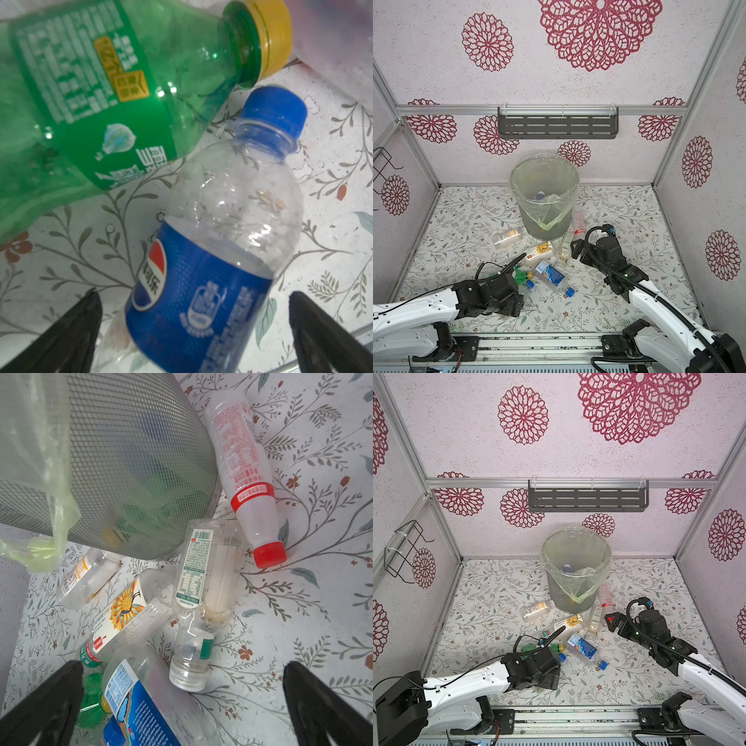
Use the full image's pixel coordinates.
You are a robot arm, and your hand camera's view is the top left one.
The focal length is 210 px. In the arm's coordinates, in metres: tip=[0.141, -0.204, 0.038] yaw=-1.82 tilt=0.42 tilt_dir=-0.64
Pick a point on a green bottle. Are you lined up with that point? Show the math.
Green bottle: at (78, 112)
Spot straight below the gripper: (195, 305)
Error right in the picture ~ -0.036 m
Error up in the picture ~ 0.072 m
Picture right, in the arm's axes = (cos(yaw), sin(yaw)) = (cos(-1.82), sin(-1.82)) = (-0.247, -0.969)
Picture up, in the arm's axes = (-sin(yaw), cos(yaw)) = (0.969, -0.247)
Move = error right * picture right + error up * picture up = -0.036 * (-0.247, -0.969) + 0.072 * (0.969, -0.247) = (0.079, 0.017) m
Target = tip + move = (0.141, -0.204) + (0.079, 0.017) = (0.220, -0.187) m
Length of the move = sqrt(0.079**2 + 0.017**2) = 0.081 m
Lined up (within 0.02 m)? 0.081 >= 0.02, so no
